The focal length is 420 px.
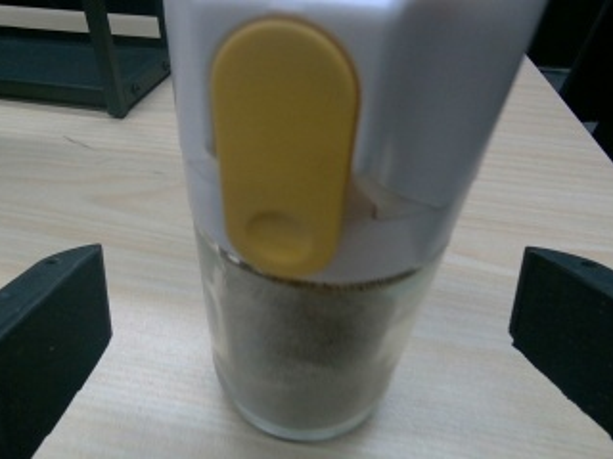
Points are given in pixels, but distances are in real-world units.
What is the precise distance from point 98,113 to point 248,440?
27.0 cm

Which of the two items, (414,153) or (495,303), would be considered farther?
(495,303)

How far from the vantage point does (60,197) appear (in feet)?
0.718

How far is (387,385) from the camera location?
0.465 feet

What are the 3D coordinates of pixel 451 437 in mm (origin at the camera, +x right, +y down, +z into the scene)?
(47, 68, 140)

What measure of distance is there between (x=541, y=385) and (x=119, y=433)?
15.1 cm

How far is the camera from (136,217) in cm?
21.1

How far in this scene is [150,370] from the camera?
0.148 m

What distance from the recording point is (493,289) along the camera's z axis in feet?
0.637

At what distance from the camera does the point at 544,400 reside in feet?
0.512

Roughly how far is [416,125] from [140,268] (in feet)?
0.496

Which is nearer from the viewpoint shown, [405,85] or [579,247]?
[405,85]

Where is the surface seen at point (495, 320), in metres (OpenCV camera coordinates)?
(0.078, 0.038, 0.181)

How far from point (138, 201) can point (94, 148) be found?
0.239 feet

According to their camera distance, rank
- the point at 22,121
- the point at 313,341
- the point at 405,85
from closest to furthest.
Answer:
1. the point at 405,85
2. the point at 313,341
3. the point at 22,121

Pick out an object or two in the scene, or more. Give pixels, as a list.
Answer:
- shaker (324, 220)

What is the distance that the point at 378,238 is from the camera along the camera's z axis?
0.086 m

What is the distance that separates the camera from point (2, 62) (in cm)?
36.2
